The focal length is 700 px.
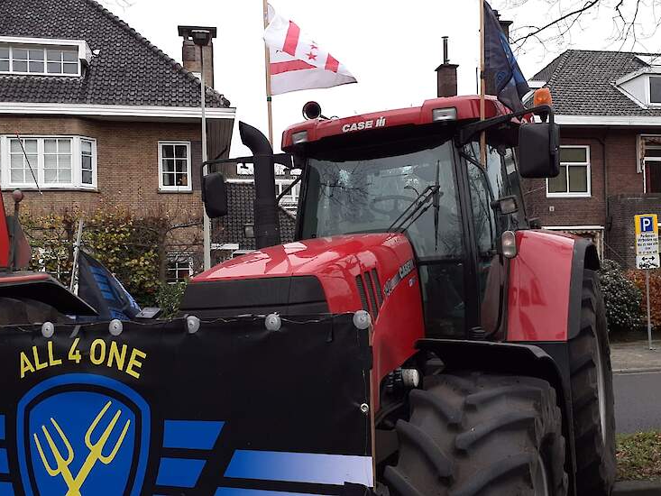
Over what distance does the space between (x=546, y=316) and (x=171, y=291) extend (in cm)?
1262

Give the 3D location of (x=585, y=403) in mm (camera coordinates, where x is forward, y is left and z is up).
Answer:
(3992, -1458, -889)

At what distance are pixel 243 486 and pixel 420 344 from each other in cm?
116

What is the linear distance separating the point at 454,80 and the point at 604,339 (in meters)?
20.5

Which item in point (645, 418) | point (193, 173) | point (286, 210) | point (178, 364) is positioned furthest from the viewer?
point (193, 173)

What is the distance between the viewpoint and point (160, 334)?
2.81m

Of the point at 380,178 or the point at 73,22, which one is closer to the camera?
the point at 380,178

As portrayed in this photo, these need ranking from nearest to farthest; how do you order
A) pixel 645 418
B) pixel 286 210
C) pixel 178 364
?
pixel 178 364 < pixel 645 418 < pixel 286 210

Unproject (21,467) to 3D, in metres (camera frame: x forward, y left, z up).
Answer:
(2.95, 1.29, -0.92)

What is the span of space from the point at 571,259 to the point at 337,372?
2.15 m

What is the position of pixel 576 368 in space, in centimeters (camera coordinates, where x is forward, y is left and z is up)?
(394, -139, -68)

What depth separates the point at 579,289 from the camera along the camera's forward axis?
4047mm

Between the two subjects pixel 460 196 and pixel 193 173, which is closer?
pixel 460 196

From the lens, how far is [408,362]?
3.61m

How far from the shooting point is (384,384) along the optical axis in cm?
322

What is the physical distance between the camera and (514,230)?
4590 mm

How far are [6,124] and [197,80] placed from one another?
16.7 feet

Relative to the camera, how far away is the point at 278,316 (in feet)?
8.71

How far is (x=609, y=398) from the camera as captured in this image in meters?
5.20

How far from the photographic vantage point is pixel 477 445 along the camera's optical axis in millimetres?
2733

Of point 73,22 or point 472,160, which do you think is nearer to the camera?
point 472,160

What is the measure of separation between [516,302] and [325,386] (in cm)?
175

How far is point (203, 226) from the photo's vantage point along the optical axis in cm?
1798
